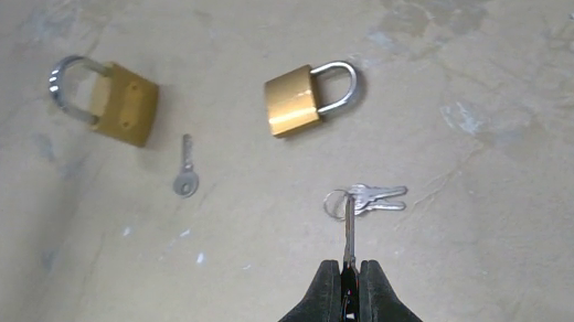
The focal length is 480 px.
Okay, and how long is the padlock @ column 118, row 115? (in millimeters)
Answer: Around 69 mm, longest side.
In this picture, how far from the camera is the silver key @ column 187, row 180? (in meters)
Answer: Approximately 0.322 m.
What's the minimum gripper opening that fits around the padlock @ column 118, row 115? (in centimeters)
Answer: Close to 4.6 cm.
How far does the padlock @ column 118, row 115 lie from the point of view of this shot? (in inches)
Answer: 12.5 in or so.
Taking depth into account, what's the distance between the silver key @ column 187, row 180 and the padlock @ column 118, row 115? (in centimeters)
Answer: Estimated: 6.2 cm.
